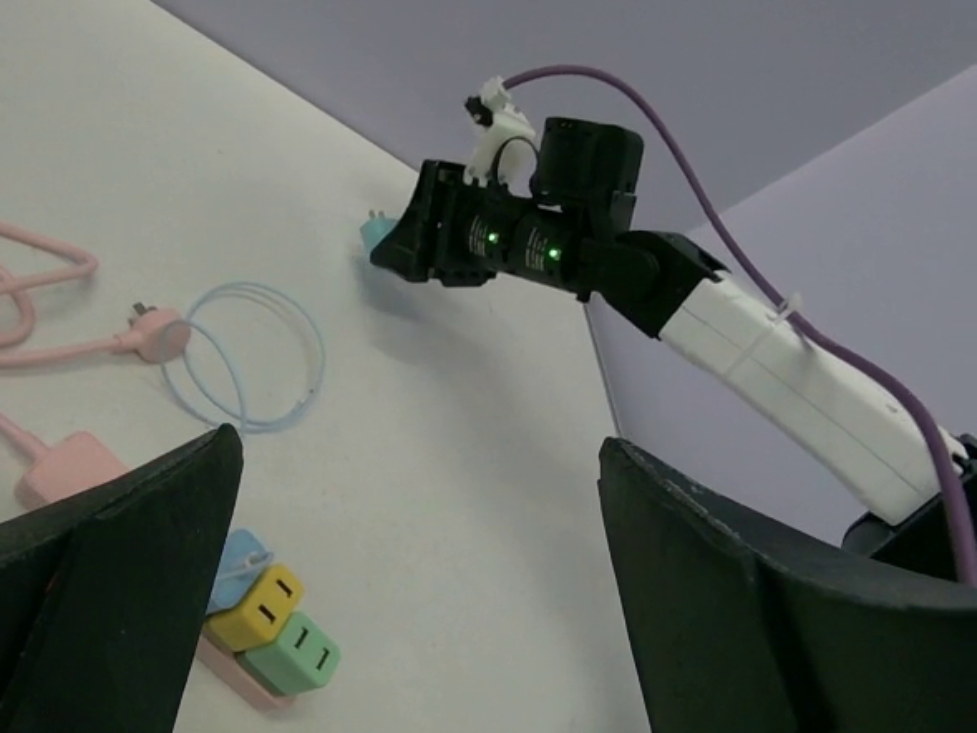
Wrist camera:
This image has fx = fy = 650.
### So is the green plug left of the fingers, or right of them?
left

### What is the projected distance from the fingertips to the green plug along the approach direction? I need it in m.
0.02m

